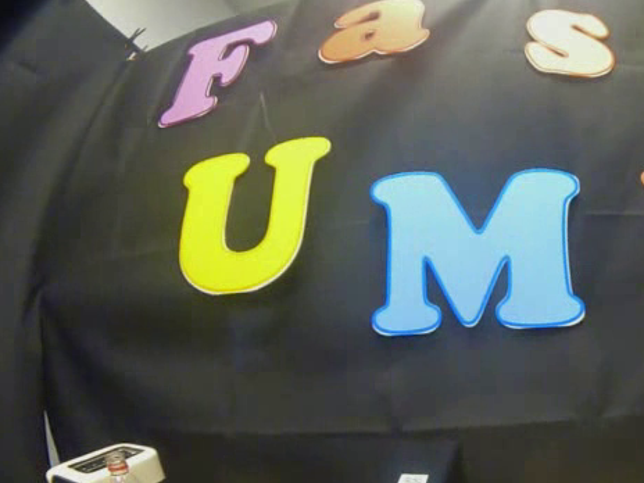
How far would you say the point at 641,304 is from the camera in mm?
539

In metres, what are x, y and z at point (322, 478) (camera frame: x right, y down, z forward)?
(-0.022, 0.273, 0.420)

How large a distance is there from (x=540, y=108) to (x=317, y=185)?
41.6 cm

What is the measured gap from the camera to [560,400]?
1.811 feet

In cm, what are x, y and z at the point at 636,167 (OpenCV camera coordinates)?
(49.2, -17.0, 60.3)

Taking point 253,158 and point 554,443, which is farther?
point 253,158

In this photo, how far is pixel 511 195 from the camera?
66.9cm

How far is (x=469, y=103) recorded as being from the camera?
749 mm

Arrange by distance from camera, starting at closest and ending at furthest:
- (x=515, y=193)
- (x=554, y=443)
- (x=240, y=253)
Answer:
(x=554, y=443)
(x=515, y=193)
(x=240, y=253)

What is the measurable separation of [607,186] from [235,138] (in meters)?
0.730

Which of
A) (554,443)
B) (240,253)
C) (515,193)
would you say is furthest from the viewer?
(240,253)

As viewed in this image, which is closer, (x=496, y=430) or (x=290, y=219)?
(x=496, y=430)

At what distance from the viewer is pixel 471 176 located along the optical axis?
0.705 meters

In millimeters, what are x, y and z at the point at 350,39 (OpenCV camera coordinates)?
(-3, -498, 906)

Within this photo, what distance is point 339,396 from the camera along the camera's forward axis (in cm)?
70.3

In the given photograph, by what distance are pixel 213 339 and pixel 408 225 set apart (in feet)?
1.424

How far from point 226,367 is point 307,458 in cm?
35.2

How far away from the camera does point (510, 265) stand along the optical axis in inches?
25.14

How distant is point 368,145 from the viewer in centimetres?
79.5

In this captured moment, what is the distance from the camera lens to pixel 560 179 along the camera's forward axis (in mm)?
645

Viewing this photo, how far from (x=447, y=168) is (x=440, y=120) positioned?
0.113 metres

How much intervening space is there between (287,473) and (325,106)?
2.330 ft
